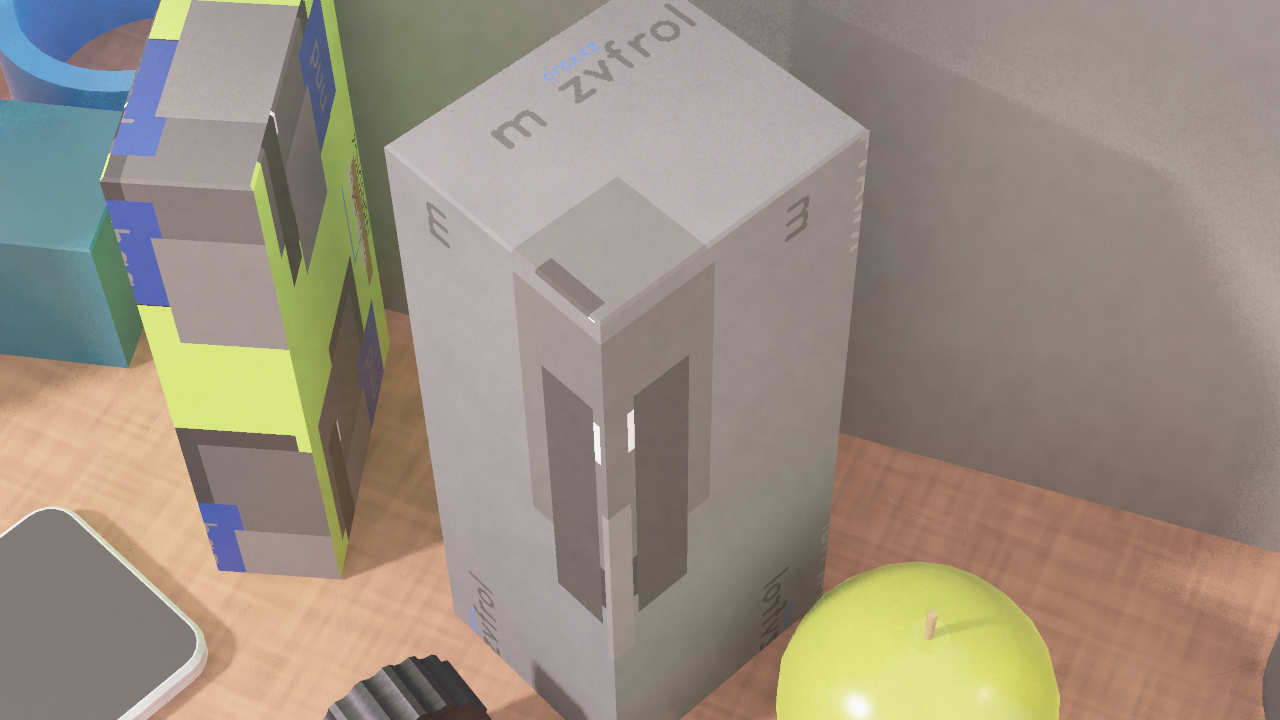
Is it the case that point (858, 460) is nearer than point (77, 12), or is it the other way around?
point (858, 460)

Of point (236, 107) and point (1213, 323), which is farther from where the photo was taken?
point (1213, 323)

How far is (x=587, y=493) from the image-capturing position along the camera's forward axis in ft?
1.597

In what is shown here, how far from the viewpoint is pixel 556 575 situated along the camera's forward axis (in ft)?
1.746

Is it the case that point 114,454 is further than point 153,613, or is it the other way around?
point 114,454

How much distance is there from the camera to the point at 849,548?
62.5 centimetres

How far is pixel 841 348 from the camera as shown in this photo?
521 millimetres

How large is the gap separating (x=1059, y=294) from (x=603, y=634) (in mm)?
151

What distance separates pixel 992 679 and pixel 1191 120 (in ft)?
0.463

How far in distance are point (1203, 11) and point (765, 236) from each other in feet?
0.373

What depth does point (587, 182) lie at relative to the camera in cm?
45.5

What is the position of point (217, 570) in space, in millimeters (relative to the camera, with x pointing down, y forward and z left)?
(60, 623, 121)

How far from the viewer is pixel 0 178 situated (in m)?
0.642

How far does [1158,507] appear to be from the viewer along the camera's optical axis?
62.5 centimetres

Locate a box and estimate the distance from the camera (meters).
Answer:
(632, 351), 0.448 meters

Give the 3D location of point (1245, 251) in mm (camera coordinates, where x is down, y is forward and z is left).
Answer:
(-27, 536, -149)

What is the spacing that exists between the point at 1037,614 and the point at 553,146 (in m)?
0.229

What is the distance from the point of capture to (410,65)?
589 millimetres
